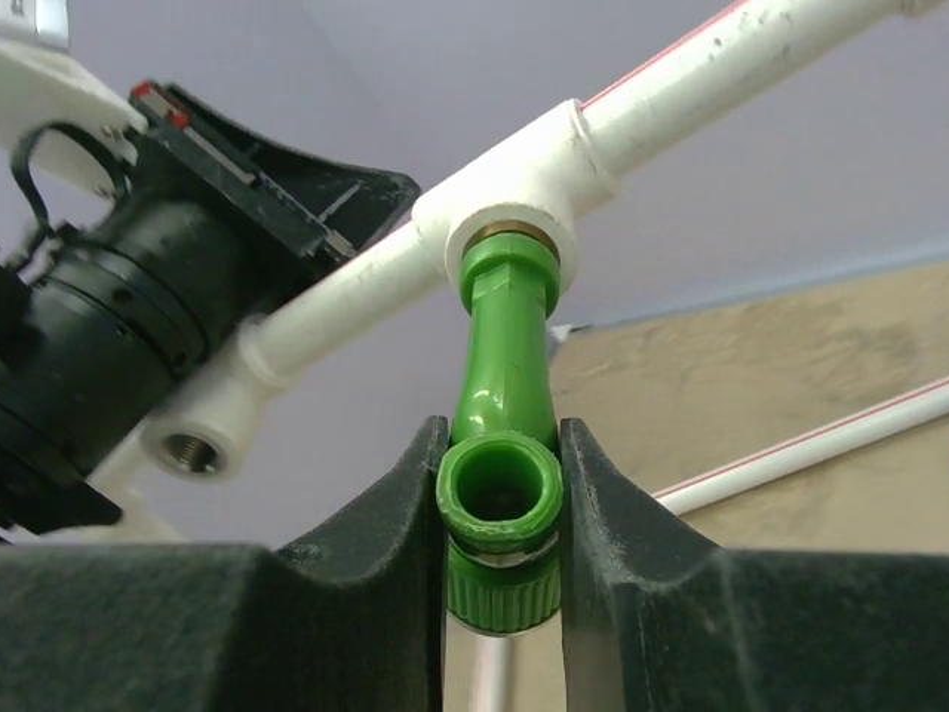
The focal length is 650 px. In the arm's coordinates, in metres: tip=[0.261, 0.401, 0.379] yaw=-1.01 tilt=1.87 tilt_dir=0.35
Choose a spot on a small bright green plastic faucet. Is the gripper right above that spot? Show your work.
Small bright green plastic faucet: at (503, 364)
Going straight down, the gripper lands at: (507, 432)
Error right in the image ≈ 0.009 m
Error up in the image ≈ 0.001 m
Image right, in the arm's axes = (cos(yaw), sin(yaw)) = (cos(-1.01), sin(-1.01)) = (0.532, -0.847)
Image up, in the arm's axes = (-sin(yaw), cos(yaw)) = (0.847, 0.532)
Move = error right · image right + error up · image up = 0.009 · (0.532, -0.847) + 0.001 · (0.847, 0.532) = (0.006, -0.007) m
Target = tip + move = (0.261, 0.401) + (0.006, -0.007) = (0.267, 0.394) m
Length of the move = √(0.006² + (-0.007)²) = 0.009 m
Lined up (within 0.02 m)? 0.009 < 0.02, so yes
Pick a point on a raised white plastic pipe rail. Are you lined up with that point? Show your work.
Raised white plastic pipe rail: at (719, 67)
Going straight down, the gripper lands at: (507, 432)
Error right in the image ≈ 0.085 m
Error up in the image ≈ 0.061 m
Image right, in the arm's axes = (cos(yaw), sin(yaw)) = (cos(-1.01), sin(-1.01)) = (0.532, -0.847)
Image up, in the arm's axes = (-sin(yaw), cos(yaw)) = (0.847, 0.532)
Move = error right · image right + error up · image up = 0.085 · (0.532, -0.847) + 0.061 · (0.847, 0.532) = (0.097, -0.040) m
Target = tip + move = (0.261, 0.401) + (0.097, -0.040) = (0.358, 0.361) m
Length of the move = √(0.097² + (-0.040)²) = 0.105 m
Lined up (within 0.02 m)? 0.105 ≥ 0.02, so no
